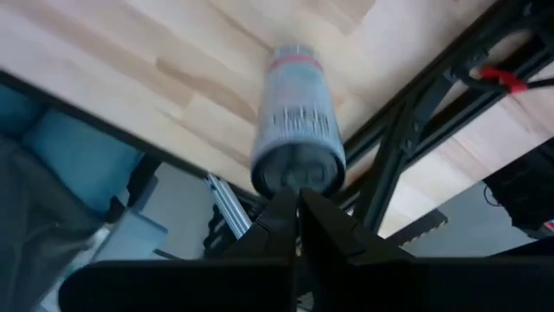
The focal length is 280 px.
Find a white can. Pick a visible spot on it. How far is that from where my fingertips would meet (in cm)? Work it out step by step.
Where the fingertips would meet: at (302, 203), depth ≈ 10.9 cm
White can: at (299, 161), depth ≈ 15.7 cm
Forward = object depth − fingertip depth = 15.7 − 10.9 = 4.8 cm
Right of the fingertips ≈ 0.3 cm
Down from the fingertips ≈ -1.5 cm
Distance = √(forward² + right² + down²) = √(4.8² + 0.3² + (-1.5)²) = 5.0 cm
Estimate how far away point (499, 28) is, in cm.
23.2
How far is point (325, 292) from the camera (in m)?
0.07
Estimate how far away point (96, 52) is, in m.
0.28
